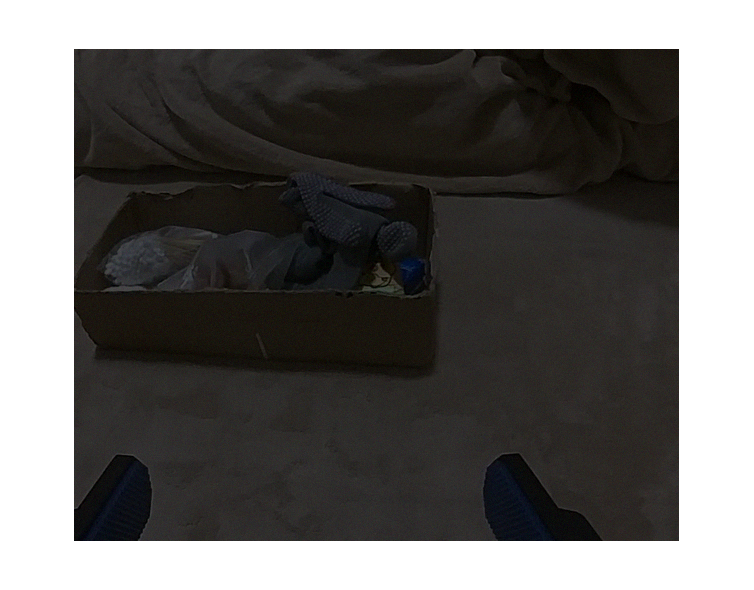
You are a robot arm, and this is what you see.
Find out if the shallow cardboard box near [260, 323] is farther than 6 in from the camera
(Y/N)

Y

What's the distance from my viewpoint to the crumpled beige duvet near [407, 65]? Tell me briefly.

16.9 in or so.

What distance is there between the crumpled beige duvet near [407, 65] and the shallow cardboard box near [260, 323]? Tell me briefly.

Close to 10.9 in.

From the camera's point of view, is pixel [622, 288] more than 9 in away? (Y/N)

Y

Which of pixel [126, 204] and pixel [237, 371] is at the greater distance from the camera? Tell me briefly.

Farther: pixel [126, 204]

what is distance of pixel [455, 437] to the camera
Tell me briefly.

Roughly 11.5 in.

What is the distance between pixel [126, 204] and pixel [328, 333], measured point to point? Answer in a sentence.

I'd say 8.5 in.

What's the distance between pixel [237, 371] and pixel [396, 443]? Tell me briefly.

Close to 4.7 in.

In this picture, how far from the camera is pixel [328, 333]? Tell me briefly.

About 12.2 in.

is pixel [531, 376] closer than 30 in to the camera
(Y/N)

Y

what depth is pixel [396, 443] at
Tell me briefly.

Looks like 11.4 in.

